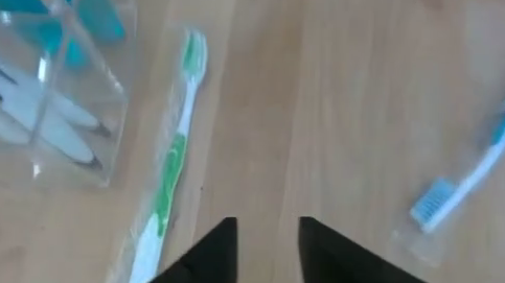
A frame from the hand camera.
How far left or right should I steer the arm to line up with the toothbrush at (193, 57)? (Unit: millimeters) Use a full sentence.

The sideways correction needed to align the end effector with the toothbrush at (193, 57) is 37 mm to the left.

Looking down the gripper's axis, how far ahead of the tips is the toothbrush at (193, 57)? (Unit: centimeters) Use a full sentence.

Moving straight along its axis, the tool tip reaches the level of the toothbrush at (193, 57) after 13.4 cm.

